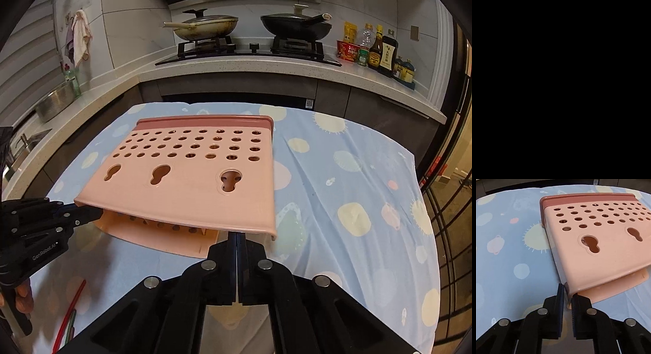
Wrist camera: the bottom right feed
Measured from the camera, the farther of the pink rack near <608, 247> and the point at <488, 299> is the point at <488, 299>.
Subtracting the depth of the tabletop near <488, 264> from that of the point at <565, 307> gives -26 mm.
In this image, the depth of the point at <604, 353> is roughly 47 mm.
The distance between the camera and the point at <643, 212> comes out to 163 mm.
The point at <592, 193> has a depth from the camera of 175 mm.
